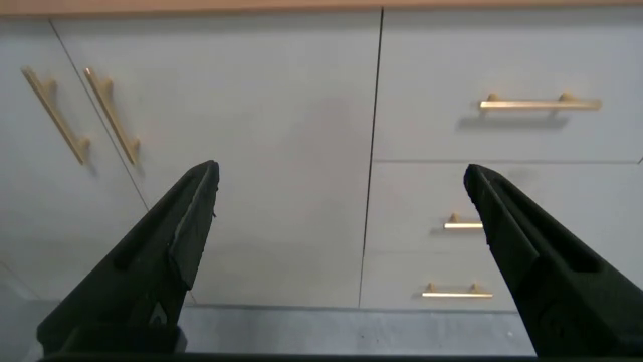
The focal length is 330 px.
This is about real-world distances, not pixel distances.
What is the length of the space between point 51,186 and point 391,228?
1.864 feet

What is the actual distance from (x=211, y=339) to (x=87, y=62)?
722 millimetres

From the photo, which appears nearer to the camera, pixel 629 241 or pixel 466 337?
pixel 629 241

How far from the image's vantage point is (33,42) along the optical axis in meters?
0.382

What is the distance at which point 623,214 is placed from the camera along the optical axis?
1.742 feet

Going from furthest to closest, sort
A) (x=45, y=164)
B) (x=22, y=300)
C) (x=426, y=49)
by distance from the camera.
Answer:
(x=22, y=300) → (x=45, y=164) → (x=426, y=49)

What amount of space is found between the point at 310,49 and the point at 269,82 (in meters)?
0.066

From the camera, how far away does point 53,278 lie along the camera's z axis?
0.722 meters

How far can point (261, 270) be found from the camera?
0.663 meters

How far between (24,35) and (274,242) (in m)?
0.445

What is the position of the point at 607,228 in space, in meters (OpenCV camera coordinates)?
(0.491, 0.085, 0.553)

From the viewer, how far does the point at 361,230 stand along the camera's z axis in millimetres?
570

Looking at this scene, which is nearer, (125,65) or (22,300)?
(125,65)

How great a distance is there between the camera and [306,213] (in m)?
0.548

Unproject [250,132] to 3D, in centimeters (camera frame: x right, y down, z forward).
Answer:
(-9.5, -6.5, 45.0)

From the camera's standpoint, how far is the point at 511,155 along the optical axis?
0.461 meters

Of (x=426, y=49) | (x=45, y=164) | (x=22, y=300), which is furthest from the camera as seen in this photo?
(x=22, y=300)

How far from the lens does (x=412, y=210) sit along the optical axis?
21.03 inches

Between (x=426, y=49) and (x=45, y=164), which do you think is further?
(x=45, y=164)

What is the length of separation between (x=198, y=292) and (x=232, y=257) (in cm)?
17.4

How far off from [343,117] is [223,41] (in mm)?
169

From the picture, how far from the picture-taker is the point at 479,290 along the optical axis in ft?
2.217

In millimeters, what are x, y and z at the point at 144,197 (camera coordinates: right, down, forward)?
(-292, 31, 543)
